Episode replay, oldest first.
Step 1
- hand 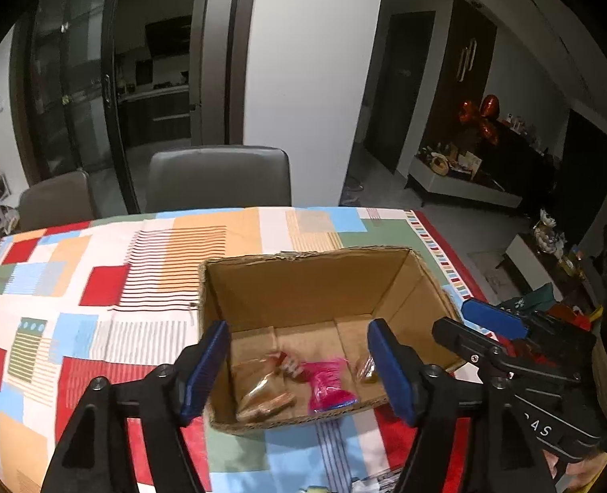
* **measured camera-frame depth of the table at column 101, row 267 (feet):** 1.2
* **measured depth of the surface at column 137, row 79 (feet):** 7.3
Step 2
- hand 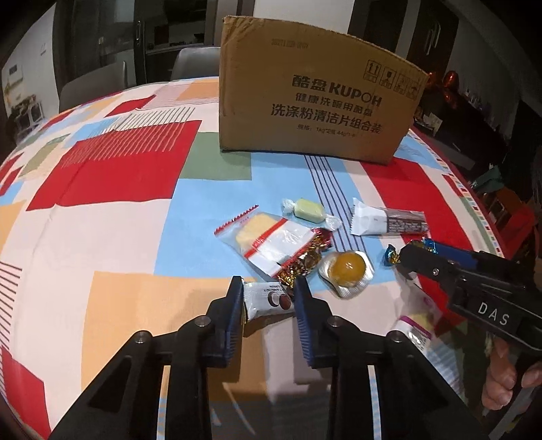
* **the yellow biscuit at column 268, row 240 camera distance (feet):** 0.5
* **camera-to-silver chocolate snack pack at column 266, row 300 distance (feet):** 0.4
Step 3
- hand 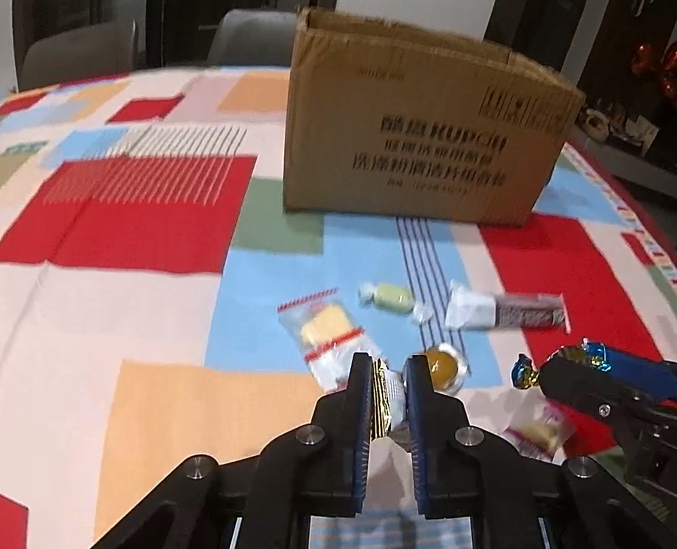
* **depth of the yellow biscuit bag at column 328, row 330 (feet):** 0.7
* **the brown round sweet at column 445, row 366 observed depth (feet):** 0.7
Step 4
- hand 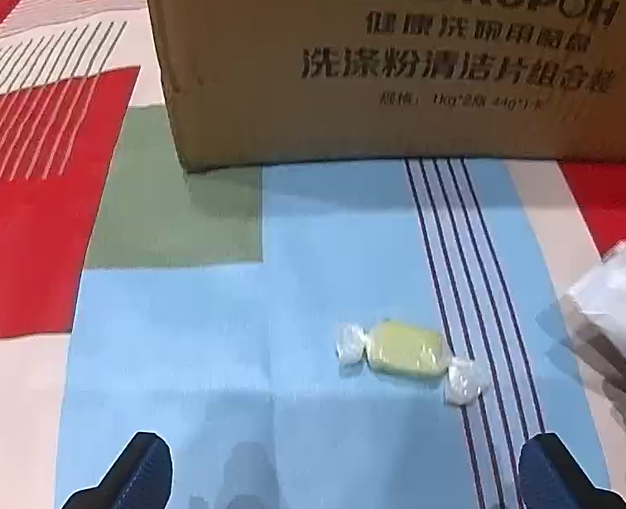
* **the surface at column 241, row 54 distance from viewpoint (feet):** 0.6
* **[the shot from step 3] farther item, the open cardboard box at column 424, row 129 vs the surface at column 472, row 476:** open cardboard box at column 424, row 129
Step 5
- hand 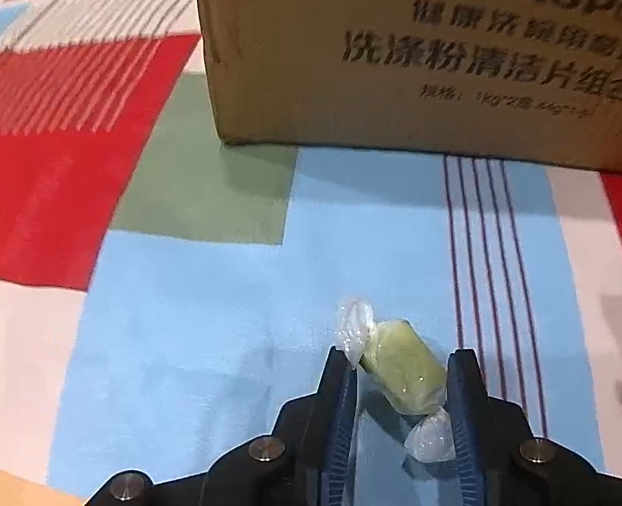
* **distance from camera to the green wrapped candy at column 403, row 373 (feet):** 0.4
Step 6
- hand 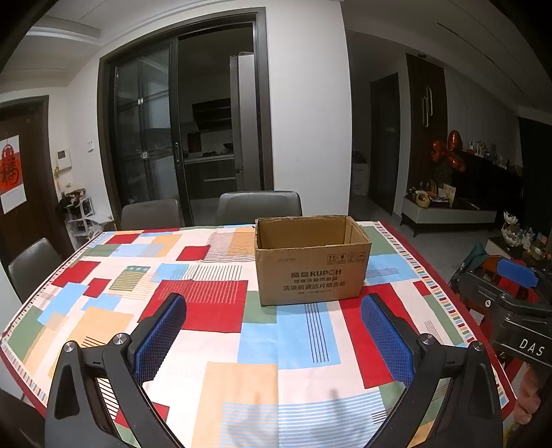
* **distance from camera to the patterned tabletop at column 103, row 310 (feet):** 1.3
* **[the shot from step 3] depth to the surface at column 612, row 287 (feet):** 1.0
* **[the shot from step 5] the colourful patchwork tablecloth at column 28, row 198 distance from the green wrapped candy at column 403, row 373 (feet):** 0.6
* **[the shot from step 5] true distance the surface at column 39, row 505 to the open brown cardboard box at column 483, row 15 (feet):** 0.7
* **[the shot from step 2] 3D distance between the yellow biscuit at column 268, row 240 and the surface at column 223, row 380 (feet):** 0.3
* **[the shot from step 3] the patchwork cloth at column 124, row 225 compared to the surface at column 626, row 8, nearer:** patchwork cloth at column 124, row 225
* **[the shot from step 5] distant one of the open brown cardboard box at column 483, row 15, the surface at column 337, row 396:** open brown cardboard box at column 483, row 15
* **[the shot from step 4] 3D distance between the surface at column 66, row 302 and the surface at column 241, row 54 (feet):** 0.4
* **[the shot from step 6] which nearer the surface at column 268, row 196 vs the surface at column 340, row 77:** surface at column 268, row 196
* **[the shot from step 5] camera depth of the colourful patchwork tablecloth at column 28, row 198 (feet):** 0.6
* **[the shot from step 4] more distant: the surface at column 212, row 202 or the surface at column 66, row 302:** surface at column 212, row 202
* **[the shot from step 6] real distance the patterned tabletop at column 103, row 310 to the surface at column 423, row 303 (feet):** 2.7
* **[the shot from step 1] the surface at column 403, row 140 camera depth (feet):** 8.0
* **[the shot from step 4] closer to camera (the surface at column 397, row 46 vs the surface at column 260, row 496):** surface at column 260, row 496
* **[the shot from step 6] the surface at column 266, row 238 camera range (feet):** 1.8
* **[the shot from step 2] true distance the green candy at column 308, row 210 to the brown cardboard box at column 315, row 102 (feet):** 0.4
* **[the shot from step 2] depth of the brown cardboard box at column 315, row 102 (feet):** 0.6
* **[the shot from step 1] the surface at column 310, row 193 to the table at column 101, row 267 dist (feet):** 4.1
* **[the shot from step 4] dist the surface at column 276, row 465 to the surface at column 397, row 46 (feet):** 0.5
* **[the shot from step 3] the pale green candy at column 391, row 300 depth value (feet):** 0.8
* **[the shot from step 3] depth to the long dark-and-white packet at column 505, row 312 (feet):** 0.8
